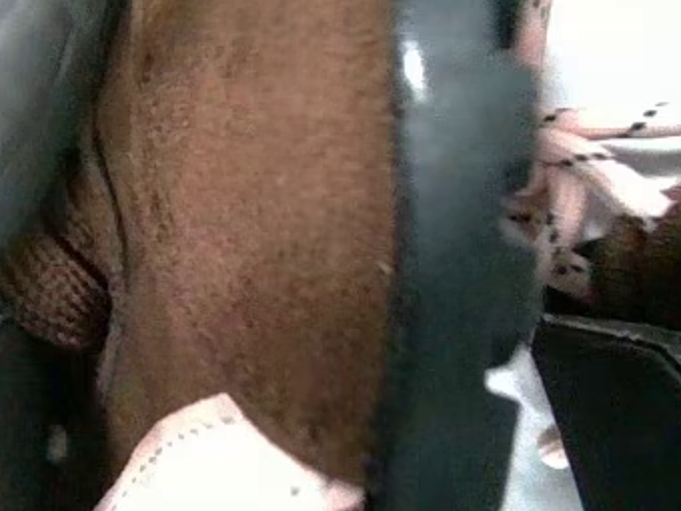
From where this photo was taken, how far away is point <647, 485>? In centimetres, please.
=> ~8.0 cm
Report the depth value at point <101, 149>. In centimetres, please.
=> ~9.6 cm
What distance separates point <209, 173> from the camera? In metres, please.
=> ~0.074 m
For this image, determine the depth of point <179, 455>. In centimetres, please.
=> ~7.4 cm
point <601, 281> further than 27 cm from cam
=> nope
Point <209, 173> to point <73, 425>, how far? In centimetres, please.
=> ~4.2 cm
